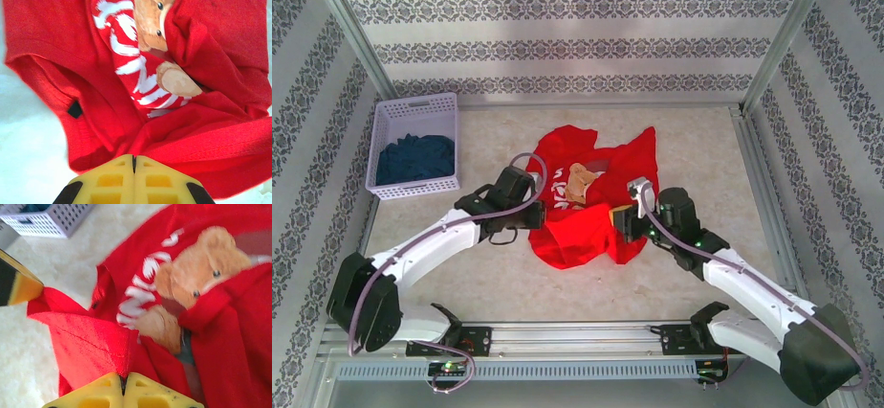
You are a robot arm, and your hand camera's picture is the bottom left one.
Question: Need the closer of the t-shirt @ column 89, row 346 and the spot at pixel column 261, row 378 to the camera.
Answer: The t-shirt @ column 89, row 346.

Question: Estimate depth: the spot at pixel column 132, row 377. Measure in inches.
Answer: About 3.3 in.

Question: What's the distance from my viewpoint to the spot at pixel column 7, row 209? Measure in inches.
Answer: About 22.5 in.

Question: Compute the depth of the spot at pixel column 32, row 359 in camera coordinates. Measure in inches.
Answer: About 13.0 in.

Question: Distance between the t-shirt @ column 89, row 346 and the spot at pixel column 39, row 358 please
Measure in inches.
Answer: About 9.7 in.

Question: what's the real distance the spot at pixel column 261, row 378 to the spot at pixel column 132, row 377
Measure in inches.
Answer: About 6.4 in.

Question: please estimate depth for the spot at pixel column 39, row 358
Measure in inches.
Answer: About 12.9 in.

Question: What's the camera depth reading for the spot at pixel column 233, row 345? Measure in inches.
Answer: About 7.9 in.

